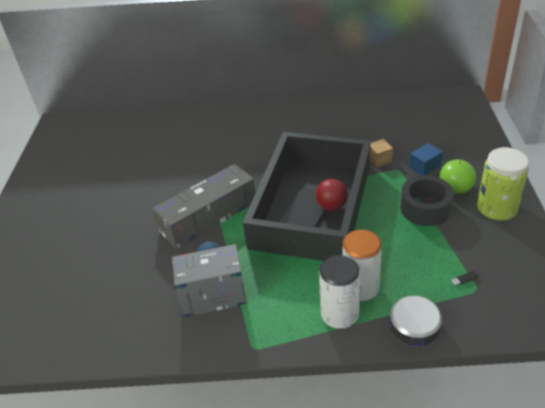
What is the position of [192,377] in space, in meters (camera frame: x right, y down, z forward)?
(-0.133, 0.287, 0.977)

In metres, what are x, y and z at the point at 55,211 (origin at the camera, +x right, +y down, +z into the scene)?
(-0.475, 0.016, 1.299)

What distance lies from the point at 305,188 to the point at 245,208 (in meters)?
0.140

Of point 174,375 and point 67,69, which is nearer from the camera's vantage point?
point 174,375

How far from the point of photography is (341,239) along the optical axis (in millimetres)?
1070

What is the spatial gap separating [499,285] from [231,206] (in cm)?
54.6

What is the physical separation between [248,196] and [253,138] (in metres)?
0.251

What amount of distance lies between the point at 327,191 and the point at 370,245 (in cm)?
22.1

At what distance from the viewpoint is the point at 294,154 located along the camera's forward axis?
1340mm

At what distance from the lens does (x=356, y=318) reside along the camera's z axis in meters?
1.009

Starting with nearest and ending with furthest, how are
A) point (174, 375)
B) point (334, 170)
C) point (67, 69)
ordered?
point (174, 375) → point (334, 170) → point (67, 69)

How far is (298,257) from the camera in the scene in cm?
113.7

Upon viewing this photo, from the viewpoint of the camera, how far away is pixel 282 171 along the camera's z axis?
1.306m

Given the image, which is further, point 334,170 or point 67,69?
point 67,69

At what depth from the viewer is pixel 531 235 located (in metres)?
1.127

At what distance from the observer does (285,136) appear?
1.309m

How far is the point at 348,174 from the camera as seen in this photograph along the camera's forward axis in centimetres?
130.4

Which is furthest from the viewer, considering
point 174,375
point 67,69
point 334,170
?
point 67,69

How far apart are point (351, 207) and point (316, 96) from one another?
0.530m

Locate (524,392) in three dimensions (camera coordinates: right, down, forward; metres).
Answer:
(0.730, 0.546, 1.670)

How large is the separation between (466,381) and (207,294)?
3.403 ft

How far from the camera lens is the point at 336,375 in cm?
176.5
